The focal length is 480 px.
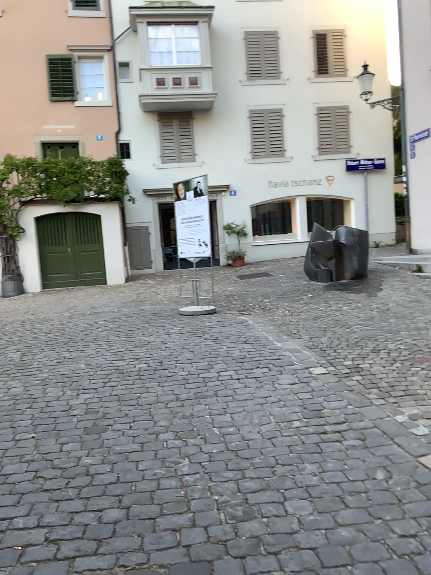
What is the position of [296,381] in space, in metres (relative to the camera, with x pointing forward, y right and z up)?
(4.17, 0.72, -0.88)

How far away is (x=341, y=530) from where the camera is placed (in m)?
2.12

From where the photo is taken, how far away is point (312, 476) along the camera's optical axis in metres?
2.59

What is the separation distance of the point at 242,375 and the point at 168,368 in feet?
2.58

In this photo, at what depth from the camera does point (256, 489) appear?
8.13ft

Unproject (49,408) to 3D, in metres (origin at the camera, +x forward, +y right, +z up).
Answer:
(3.81, -1.32, -1.02)

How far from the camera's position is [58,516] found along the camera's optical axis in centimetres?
233

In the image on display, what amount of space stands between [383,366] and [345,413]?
3.72 ft

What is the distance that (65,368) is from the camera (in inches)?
192

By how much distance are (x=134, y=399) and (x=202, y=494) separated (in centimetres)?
160

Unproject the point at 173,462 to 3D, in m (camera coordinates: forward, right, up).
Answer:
(2.81, -0.25, -1.07)

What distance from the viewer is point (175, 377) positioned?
448cm

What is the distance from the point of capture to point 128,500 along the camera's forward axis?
2436 millimetres

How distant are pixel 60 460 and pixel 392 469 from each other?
6.40 feet

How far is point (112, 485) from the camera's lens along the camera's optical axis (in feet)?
8.52

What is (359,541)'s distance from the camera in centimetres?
204
